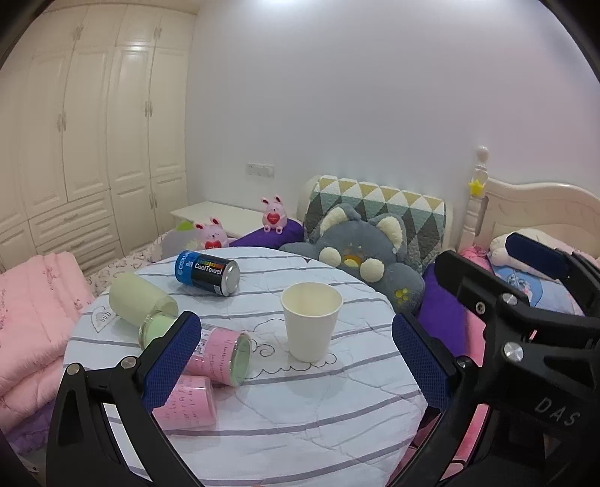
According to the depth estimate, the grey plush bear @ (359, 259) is 880 millimeters from the camera.
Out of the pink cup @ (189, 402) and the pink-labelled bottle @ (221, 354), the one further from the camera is the pink-labelled bottle.
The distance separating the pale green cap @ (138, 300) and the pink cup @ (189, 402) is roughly 178 millimeters.
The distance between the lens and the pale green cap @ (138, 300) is 268 millimeters.
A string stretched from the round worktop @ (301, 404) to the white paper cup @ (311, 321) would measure 98 millimeters.
